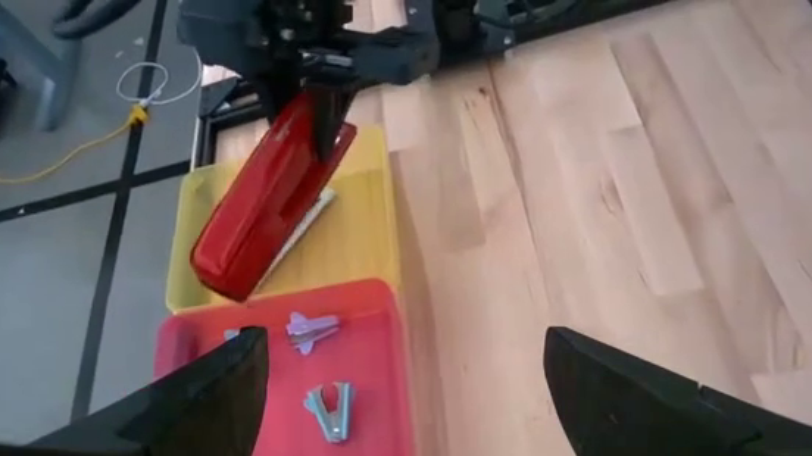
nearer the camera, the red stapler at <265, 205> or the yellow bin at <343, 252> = red stapler
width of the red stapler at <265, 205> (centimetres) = 5.5
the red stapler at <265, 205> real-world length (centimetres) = 13.1
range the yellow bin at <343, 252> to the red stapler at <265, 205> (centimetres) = 22.4
